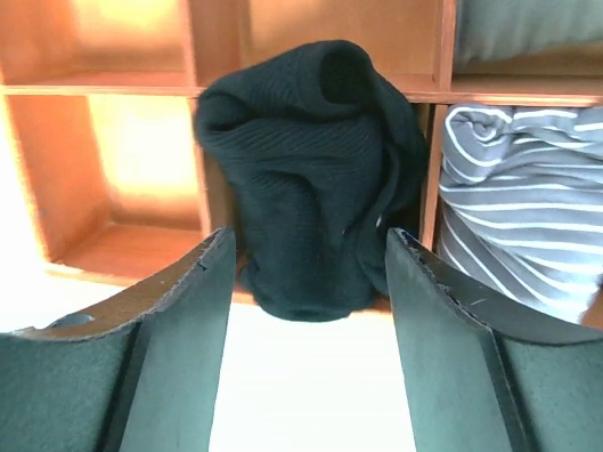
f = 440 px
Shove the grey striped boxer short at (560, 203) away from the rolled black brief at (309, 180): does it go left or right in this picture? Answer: right
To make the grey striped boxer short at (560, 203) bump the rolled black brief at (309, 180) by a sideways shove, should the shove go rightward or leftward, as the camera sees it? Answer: leftward
